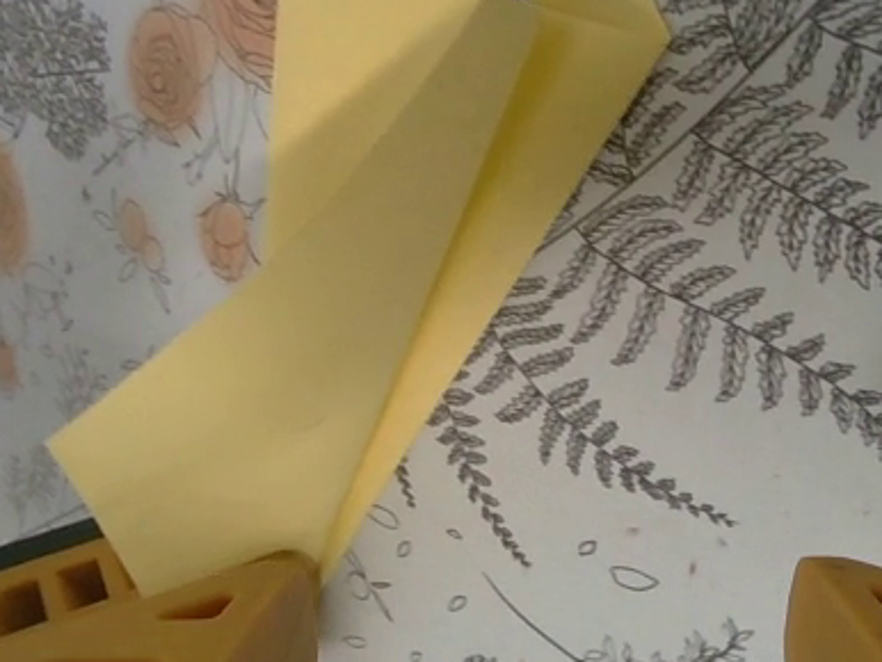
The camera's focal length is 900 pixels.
Straight-line range from the fingertips to the paper at (444, 115): 6.9 cm.
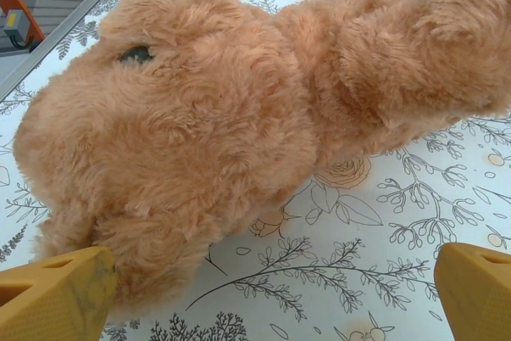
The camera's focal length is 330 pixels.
Straight-line range from the fingertips to the teddy: 5.3 cm.
